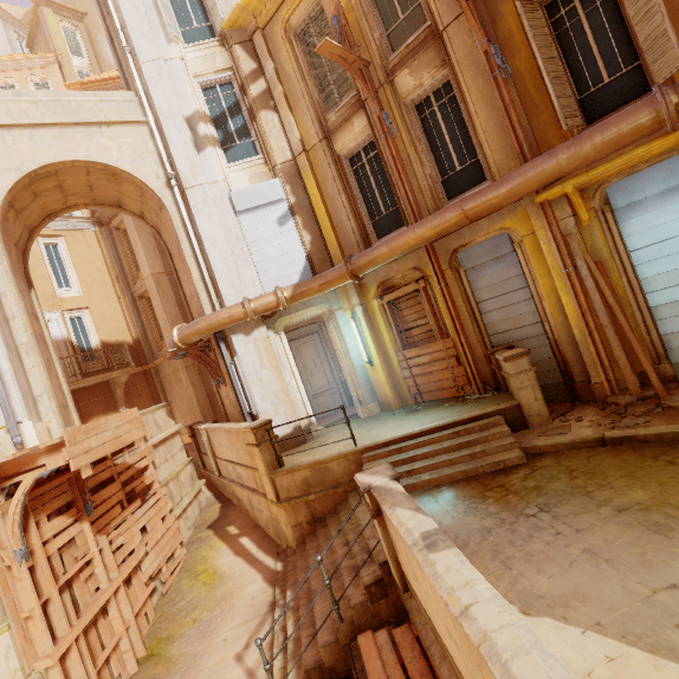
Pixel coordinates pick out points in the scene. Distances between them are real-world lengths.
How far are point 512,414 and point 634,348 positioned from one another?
7.85 ft

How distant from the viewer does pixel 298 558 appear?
26.9 ft

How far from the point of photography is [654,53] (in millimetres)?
6355

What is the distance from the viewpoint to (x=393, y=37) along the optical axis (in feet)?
30.1

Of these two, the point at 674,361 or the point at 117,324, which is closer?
the point at 674,361

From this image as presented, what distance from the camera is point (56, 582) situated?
633 cm

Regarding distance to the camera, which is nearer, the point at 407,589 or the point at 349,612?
the point at 407,589

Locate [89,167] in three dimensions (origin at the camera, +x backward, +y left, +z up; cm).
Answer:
(-1022, 693, 477)

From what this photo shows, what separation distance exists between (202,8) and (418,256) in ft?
34.2

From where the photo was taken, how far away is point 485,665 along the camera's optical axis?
2.40 m

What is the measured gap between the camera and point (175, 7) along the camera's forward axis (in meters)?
11.3

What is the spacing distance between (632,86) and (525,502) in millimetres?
7515

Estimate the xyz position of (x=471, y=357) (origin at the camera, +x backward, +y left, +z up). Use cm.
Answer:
(-910, -313, -43)

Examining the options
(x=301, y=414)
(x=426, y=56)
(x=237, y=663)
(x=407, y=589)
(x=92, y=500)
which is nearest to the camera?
(x=407, y=589)

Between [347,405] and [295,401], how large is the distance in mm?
3263

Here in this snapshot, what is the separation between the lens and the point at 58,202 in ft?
36.9

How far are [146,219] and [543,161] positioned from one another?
11851 millimetres

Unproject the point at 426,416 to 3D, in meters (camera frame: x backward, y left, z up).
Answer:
(-9.06, -2.05, -1.83)

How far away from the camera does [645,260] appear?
23.3 ft

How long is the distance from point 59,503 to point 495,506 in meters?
7.49

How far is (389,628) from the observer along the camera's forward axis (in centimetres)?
524

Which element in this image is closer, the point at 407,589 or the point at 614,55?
the point at 407,589

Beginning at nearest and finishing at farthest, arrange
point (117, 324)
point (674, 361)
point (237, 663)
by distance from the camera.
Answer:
point (237, 663), point (674, 361), point (117, 324)
